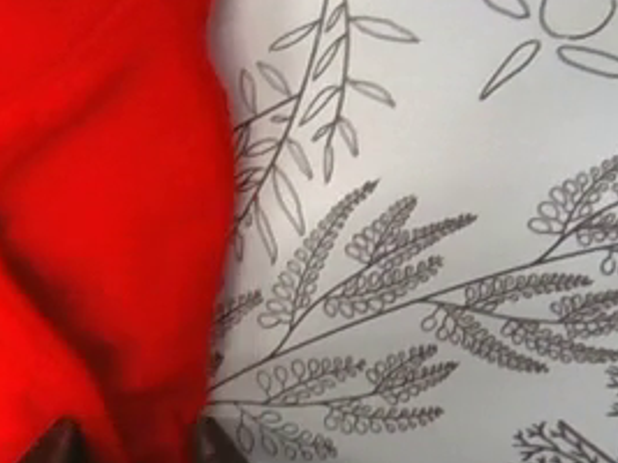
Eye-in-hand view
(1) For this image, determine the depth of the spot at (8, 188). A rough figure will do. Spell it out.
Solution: Fourteen centimetres.
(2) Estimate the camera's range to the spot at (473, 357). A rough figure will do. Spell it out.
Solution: Thirteen centimetres.
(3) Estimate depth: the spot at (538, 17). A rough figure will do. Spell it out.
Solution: Twelve centimetres.
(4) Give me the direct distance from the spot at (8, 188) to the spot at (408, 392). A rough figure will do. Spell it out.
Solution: Seven centimetres.
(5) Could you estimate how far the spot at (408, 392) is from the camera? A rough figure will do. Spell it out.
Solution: Fourteen centimetres.
